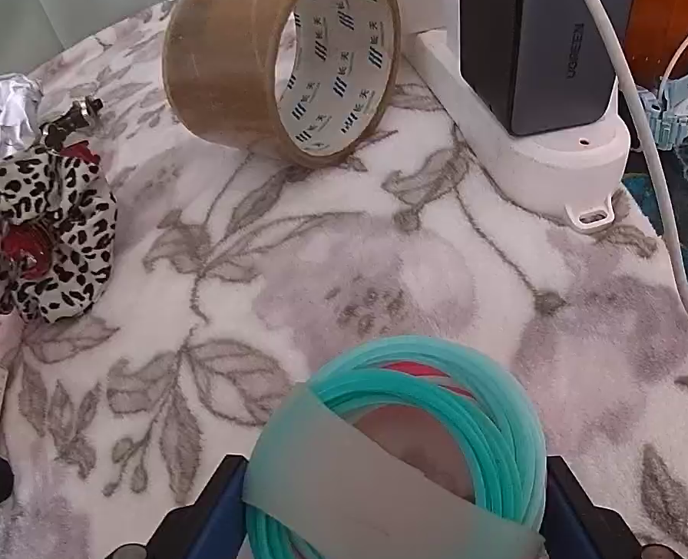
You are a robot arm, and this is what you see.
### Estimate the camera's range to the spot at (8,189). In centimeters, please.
13.8 centimeters.

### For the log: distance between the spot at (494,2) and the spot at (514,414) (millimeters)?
116 millimeters.

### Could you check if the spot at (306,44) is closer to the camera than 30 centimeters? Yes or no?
Yes.

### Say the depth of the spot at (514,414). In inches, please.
3.7 inches.

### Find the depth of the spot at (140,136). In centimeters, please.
25.5 centimeters.

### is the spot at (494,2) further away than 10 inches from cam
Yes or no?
No.

